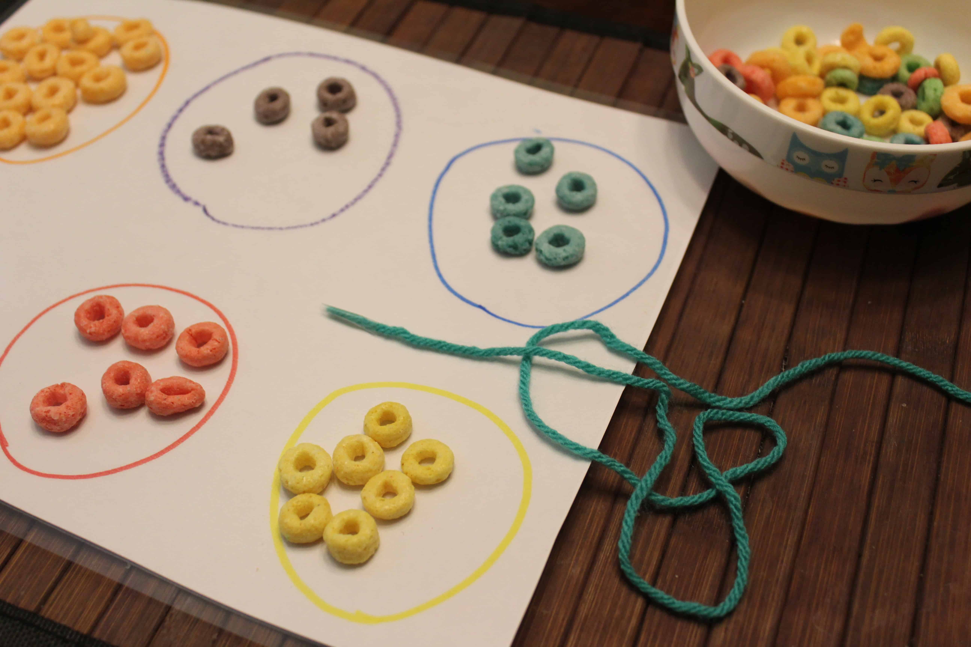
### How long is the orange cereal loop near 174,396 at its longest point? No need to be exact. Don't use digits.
seventeen millimetres

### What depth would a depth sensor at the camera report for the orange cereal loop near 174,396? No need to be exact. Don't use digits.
three hundred twelve millimetres

